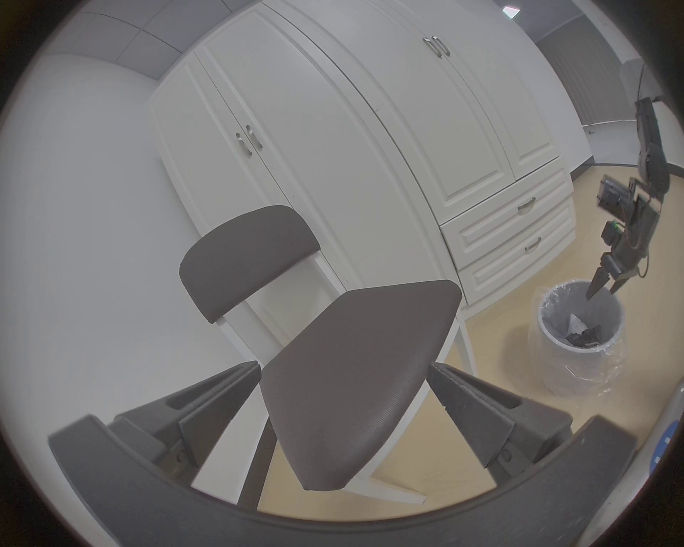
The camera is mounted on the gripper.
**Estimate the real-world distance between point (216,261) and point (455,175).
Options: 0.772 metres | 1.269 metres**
0.772 metres

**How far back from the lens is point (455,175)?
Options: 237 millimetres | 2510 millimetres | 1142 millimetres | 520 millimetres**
520 millimetres

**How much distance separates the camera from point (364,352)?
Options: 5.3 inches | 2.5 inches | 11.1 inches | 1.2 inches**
11.1 inches

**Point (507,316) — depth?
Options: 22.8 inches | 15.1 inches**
22.8 inches

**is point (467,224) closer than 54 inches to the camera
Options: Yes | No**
Yes

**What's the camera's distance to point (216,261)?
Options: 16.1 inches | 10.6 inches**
16.1 inches

